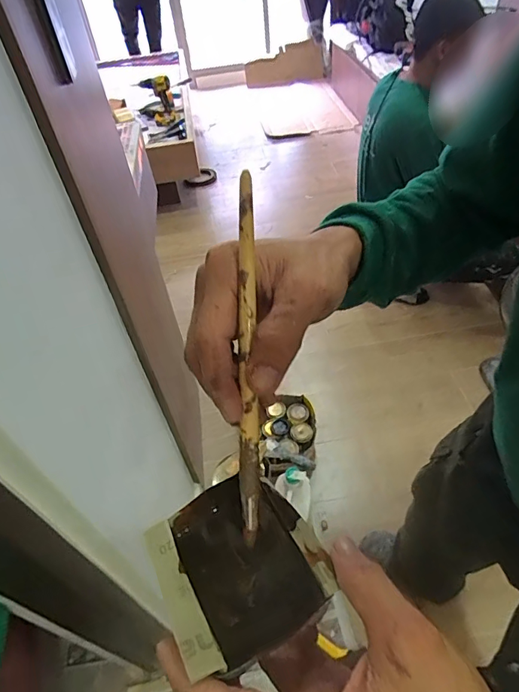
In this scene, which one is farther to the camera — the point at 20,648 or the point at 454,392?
the point at 454,392

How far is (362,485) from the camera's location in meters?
1.46

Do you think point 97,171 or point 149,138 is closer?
point 97,171

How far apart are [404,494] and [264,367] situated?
1.37 m

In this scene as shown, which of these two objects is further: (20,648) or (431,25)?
(431,25)

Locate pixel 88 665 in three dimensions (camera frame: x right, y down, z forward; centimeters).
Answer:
(-44.7, 83.6, 116.1)

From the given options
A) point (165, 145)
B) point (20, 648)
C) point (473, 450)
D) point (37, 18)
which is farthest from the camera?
point (165, 145)

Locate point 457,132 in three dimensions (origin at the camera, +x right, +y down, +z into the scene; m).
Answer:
(0.778, -0.841, 1.746)

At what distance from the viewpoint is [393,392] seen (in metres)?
1.63

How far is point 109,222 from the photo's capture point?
5.576 feet

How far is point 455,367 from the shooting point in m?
1.68

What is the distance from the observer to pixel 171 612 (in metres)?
0.22

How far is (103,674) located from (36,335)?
0.95 meters

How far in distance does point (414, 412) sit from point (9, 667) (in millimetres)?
1387

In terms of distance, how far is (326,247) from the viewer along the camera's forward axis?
10.13 inches

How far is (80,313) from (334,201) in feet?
7.02

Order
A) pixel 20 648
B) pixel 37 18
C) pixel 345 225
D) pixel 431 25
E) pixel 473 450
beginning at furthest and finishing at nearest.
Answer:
pixel 431 25
pixel 20 648
pixel 37 18
pixel 473 450
pixel 345 225

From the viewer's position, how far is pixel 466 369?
1.67 meters

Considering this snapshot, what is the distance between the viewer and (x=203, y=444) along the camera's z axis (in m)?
1.52

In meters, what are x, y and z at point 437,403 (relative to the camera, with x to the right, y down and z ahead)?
(0.643, 0.209, 1.605)

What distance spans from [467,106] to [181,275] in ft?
4.61

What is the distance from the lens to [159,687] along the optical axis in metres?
1.10

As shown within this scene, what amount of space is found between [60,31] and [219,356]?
72.4 centimetres
